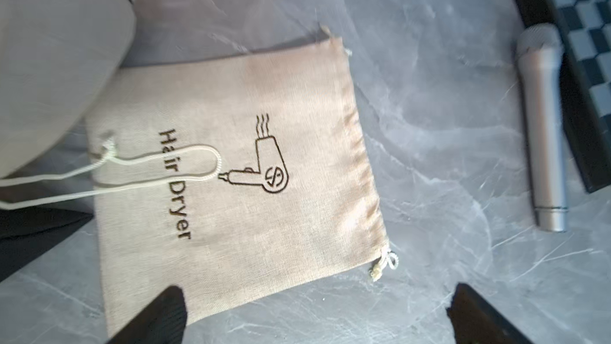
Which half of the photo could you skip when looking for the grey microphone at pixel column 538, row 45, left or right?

Left

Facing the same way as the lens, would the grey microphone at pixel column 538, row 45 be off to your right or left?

Right

